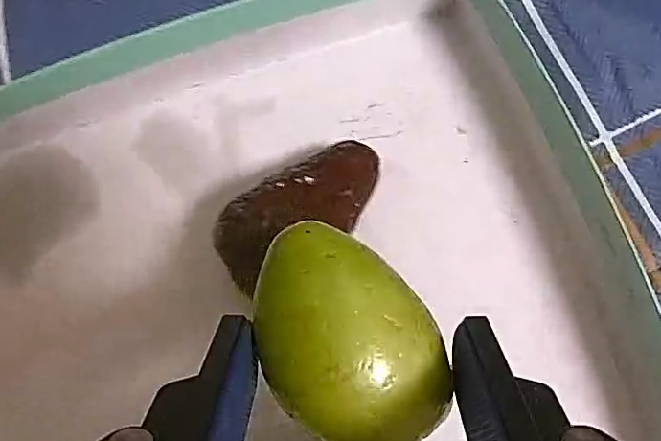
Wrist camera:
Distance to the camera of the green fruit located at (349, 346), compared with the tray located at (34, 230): closer.
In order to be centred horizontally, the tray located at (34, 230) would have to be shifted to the right.
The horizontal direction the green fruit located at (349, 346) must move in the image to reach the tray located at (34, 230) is left.
